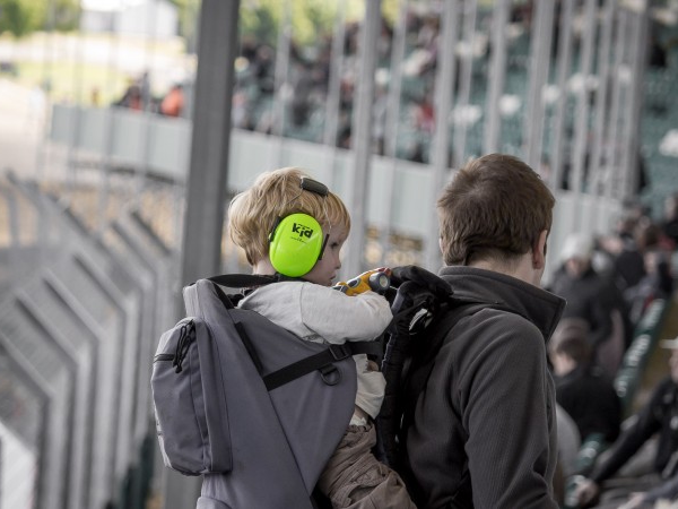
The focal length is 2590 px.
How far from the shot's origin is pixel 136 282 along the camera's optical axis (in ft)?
46.1

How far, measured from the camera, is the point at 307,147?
26655 mm

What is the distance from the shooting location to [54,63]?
35080 mm

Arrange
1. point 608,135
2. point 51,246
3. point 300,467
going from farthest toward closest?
point 608,135, point 51,246, point 300,467

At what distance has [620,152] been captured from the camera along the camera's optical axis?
114ft

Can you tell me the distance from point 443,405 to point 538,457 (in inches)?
6.8

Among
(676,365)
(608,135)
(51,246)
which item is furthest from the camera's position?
(608,135)

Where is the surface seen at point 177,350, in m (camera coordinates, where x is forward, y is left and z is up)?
(3.61, 0.23, -0.13)

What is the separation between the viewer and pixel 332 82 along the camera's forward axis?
22.7m

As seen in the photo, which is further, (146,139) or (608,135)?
(608,135)

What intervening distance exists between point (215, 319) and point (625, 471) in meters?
7.61

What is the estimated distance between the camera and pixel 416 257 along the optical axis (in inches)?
960

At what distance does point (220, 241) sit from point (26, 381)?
4.44 ft

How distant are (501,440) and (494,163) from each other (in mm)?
493

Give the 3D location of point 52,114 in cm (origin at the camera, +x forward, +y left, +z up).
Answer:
(3305, 366, 178)

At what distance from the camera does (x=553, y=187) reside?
74.9ft

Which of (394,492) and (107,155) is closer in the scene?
(394,492)

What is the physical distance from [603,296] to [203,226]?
6.81m

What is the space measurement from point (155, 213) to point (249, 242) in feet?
90.3

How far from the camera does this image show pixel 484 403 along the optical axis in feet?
11.7

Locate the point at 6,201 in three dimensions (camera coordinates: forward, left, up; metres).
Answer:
(15.88, 2.05, 0.32)

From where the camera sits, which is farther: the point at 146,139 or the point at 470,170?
the point at 146,139

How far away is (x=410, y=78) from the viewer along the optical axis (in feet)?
128
